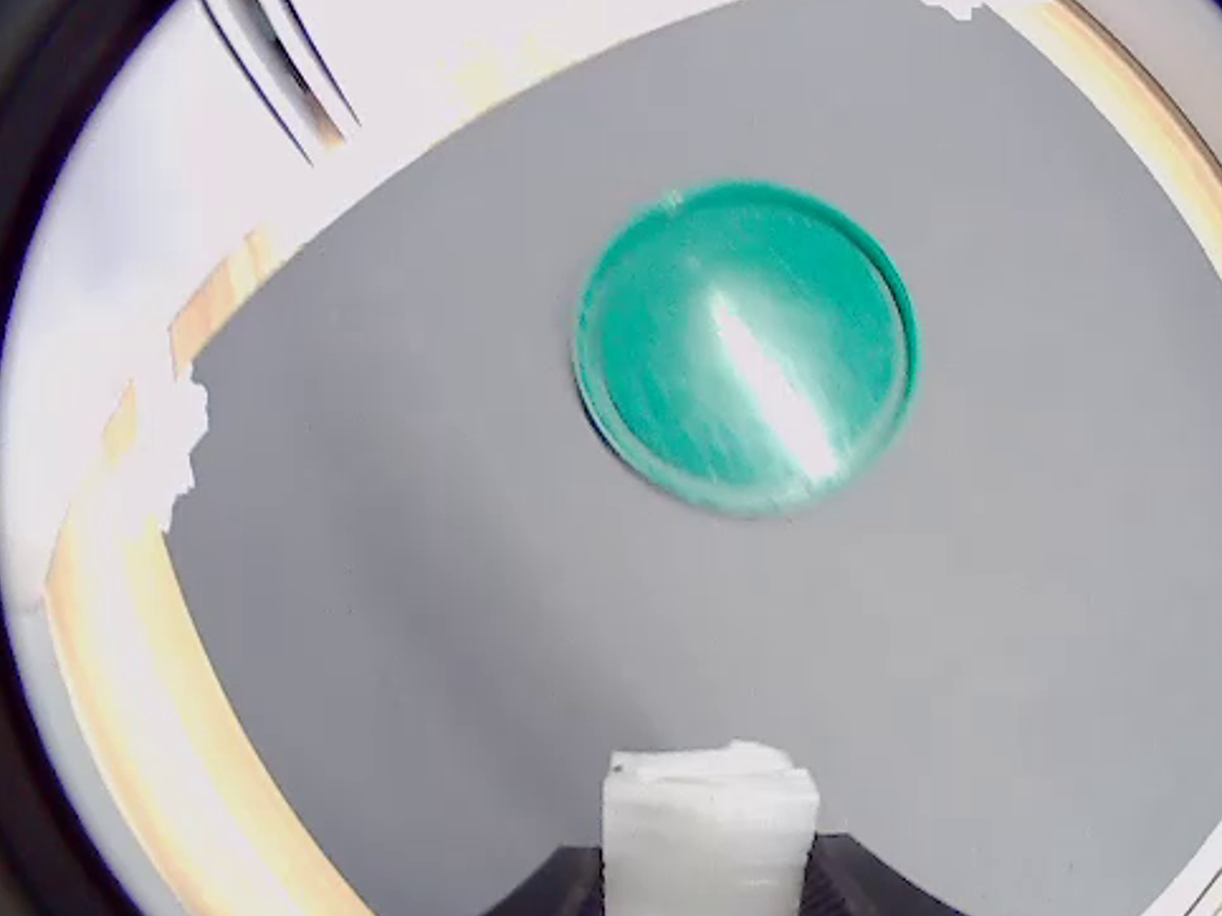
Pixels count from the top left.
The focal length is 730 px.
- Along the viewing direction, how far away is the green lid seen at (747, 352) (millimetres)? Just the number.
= 177
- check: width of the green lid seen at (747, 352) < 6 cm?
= Nope
